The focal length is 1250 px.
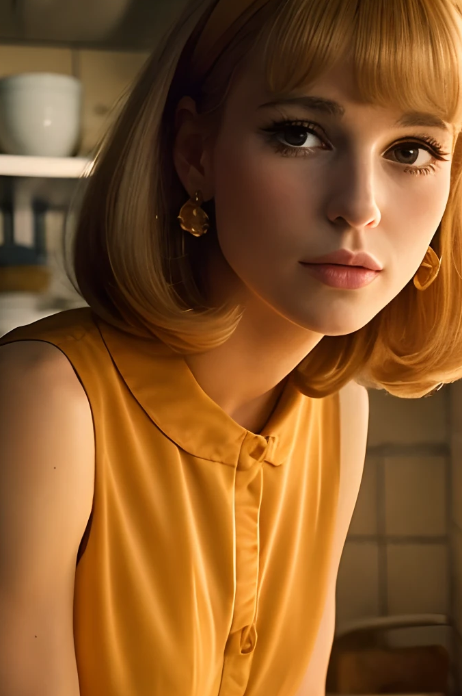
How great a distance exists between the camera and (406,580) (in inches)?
54.3

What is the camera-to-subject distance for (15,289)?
1.47m

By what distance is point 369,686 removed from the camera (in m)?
1.35

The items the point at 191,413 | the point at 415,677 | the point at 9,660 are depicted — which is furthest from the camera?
the point at 415,677

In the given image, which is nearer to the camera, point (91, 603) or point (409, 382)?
point (91, 603)

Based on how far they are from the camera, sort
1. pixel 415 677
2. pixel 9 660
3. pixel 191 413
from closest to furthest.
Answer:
pixel 9 660
pixel 191 413
pixel 415 677

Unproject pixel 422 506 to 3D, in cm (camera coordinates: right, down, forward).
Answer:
(22, 18, 141)

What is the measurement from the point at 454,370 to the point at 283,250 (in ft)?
0.61

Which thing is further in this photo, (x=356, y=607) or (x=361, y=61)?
(x=356, y=607)

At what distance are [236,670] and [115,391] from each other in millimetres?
153

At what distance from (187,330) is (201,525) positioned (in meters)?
0.09

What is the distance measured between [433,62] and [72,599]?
0.86 feet

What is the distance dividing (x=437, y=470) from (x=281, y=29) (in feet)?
3.20

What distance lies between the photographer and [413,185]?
1.68ft

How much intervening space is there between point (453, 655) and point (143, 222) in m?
0.87

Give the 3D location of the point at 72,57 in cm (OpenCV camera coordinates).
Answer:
(-19, -35, 156)

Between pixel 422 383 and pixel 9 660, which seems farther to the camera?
pixel 422 383

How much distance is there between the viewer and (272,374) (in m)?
0.61

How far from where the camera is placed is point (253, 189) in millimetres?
517

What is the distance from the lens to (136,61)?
157 centimetres

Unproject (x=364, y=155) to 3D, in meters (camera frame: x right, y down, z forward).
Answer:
(0.05, -0.07, 0.49)

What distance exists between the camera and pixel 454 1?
52 centimetres

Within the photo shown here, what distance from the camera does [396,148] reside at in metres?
0.51
